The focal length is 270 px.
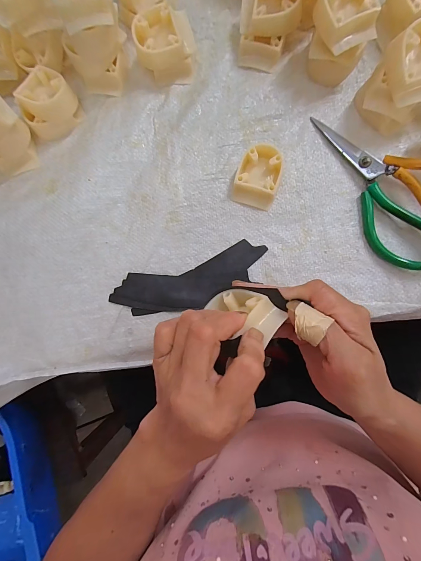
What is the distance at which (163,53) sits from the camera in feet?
0.943

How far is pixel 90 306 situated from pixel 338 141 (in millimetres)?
325

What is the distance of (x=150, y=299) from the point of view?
292 millimetres

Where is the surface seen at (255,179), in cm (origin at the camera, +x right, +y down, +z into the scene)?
(4.8, -10.9, 28.8)

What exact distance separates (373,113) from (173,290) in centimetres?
27.9

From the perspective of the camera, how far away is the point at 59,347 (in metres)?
0.294

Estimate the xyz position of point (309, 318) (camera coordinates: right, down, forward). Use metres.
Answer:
(0.066, 0.025, 0.178)

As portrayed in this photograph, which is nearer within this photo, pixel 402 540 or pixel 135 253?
pixel 402 540

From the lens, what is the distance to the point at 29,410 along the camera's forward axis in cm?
47.3

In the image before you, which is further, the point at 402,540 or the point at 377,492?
the point at 377,492

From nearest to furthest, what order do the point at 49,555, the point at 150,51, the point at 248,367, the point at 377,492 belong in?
the point at 248,367 → the point at 377,492 → the point at 49,555 → the point at 150,51

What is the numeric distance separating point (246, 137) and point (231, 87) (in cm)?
6.2

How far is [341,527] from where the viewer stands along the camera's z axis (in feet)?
0.586

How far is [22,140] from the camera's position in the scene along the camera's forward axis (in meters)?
0.296

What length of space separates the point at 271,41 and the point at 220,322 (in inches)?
12.52

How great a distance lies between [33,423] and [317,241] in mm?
556

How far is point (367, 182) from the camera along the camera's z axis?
280mm

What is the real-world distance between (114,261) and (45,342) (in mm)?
115

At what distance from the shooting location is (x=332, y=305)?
0.180 m

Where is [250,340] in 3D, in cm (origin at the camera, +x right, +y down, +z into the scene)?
(2.6, 3.9, 17.5)

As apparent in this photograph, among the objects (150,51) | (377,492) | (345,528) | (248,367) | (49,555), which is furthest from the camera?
(150,51)

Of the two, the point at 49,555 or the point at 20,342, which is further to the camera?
the point at 20,342

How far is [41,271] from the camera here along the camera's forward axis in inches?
11.45
